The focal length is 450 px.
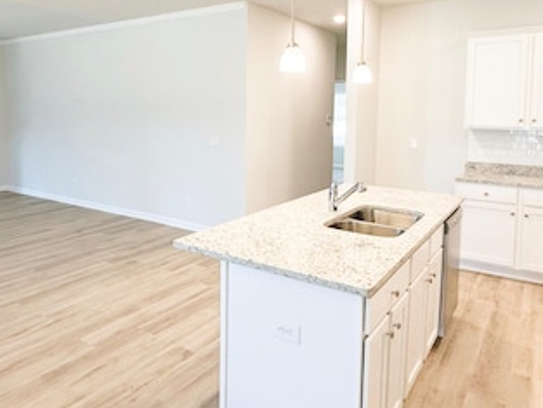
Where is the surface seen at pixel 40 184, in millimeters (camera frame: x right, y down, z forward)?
(-4005, -368, 7434)

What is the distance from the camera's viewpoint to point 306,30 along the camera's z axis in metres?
5.81

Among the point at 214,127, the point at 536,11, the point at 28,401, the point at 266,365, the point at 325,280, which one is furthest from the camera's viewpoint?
the point at 214,127

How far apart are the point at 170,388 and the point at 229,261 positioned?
1119 mm

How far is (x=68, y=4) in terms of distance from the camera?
4.71 m

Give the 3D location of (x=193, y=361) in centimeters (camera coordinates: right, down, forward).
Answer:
(-51, 94, 292)

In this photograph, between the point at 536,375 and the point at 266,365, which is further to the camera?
the point at 536,375

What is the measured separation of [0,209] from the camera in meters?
6.55

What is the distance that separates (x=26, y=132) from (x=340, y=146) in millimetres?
6727

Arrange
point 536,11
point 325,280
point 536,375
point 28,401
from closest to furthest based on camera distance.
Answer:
point 325,280 < point 28,401 < point 536,375 < point 536,11

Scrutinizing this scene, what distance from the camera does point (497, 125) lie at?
4.40m

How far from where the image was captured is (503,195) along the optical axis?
420cm

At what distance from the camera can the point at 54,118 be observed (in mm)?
6925

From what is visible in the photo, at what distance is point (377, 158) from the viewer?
537 centimetres

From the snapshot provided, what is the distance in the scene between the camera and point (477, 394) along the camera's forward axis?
2739 mm

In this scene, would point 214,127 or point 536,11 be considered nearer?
point 536,11

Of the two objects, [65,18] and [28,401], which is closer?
[28,401]

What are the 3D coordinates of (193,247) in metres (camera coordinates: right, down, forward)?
(-0.36, 0.17, 2.03)

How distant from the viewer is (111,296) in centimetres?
375

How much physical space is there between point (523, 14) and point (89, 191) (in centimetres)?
600

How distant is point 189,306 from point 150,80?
330 cm

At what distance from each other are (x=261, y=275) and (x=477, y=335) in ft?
6.92

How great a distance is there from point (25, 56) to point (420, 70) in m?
6.33
